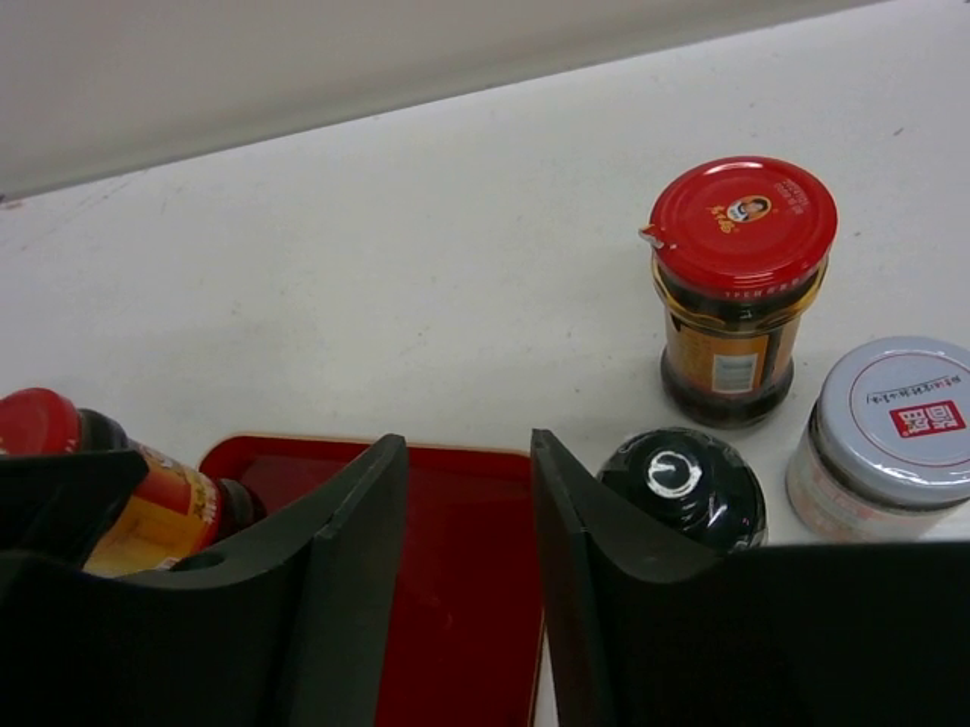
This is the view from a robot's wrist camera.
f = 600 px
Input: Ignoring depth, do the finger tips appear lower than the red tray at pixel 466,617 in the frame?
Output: No.
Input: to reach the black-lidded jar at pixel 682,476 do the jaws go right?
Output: Yes.
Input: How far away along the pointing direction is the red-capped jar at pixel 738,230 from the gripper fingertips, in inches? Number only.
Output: 3.8
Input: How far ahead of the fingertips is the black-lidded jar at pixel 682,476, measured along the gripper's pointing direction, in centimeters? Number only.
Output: 1.1
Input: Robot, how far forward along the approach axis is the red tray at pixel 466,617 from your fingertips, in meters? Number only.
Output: 0.018
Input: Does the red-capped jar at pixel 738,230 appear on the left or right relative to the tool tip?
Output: right
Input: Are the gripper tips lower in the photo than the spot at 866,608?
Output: No.
